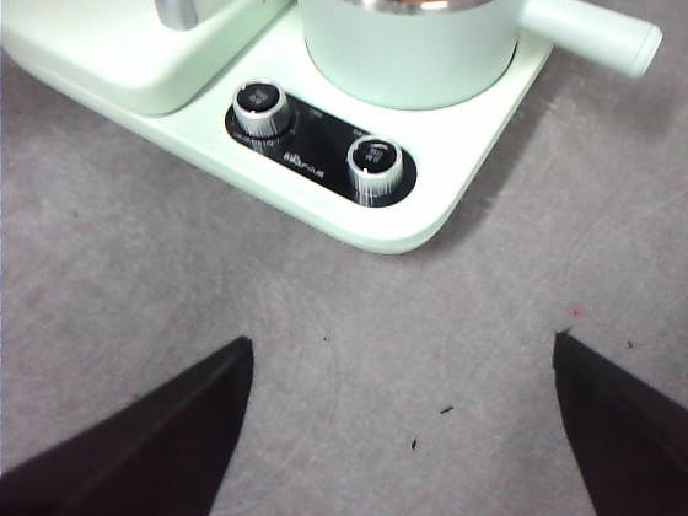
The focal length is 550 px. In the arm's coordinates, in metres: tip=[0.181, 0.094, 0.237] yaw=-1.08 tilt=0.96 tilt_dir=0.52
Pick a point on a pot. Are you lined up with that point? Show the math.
Pot: pixel (394, 53)
Where the gripper would land if lowered straight down: (414, 496)
Gap right in the picture: about -0.010 m
Gap up in the picture: about 0.221 m
Picture right, in the arm's axes = (cos(yaw), sin(yaw)) = (cos(-1.08), sin(-1.08)) = (0.471, -0.882)
Picture up, in the arm's axes = (-sin(yaw), cos(yaw)) = (0.882, 0.471)
Move = gap right * picture right + gap up * picture up = -0.010 * (0.471, -0.882) + 0.221 * (0.882, 0.471) = (0.190, 0.113) m
New position = tip + move = (0.181, 0.094) + (0.190, 0.113) = (0.371, 0.207) m
Length of the move = sqrt(0.190^2 + 0.113^2) = 0.221 m
Lined up (within 0.02 m)? 0.221 >= 0.02, so no
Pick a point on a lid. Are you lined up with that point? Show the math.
Lid: pixel (82, 25)
Where the gripper would land if lowered straight down: (414, 496)
Gap right in the picture: about -0.213 m
Gap up in the picture: about 0.258 m
Picture right, in the arm's axes = (cos(yaw), sin(yaw)) = (cos(-1.08), sin(-1.08)) = (0.471, -0.882)
Picture up, in the arm's axes = (-sin(yaw), cos(yaw)) = (0.882, 0.471)
Move = gap right * picture right + gap up * picture up = -0.213 * (0.471, -0.882) + 0.258 * (0.882, 0.471) = (0.127, 0.309) m
New position = tip + move = (0.181, 0.094) + (0.127, 0.309) = (0.308, 0.403) m
Length of the move = sqrt(0.127^2 + 0.309^2) = 0.334 m
Lined up (within 0.02 m)? 0.334 >= 0.02, so no
